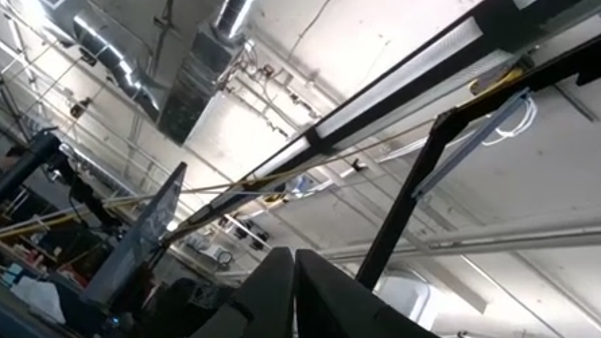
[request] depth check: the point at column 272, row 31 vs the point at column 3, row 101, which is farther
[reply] It would be the point at column 3, row 101.
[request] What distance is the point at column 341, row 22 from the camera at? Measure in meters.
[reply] Maybe 2.56 m.
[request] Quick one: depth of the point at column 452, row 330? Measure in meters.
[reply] It's roughly 4.62 m from the lens.
